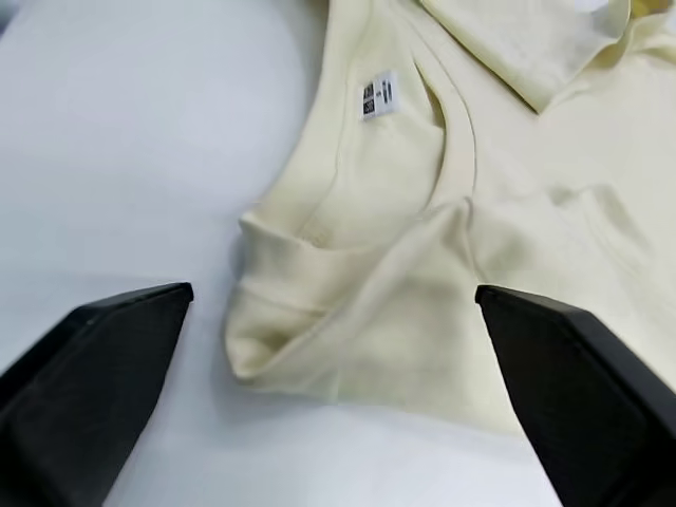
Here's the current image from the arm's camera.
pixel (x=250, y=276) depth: 4 inches.
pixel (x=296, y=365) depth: 3 inches.
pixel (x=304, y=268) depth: 4 inches.
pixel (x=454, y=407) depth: 4 inches.
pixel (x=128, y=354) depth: 3 inches.
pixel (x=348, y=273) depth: 4 inches.
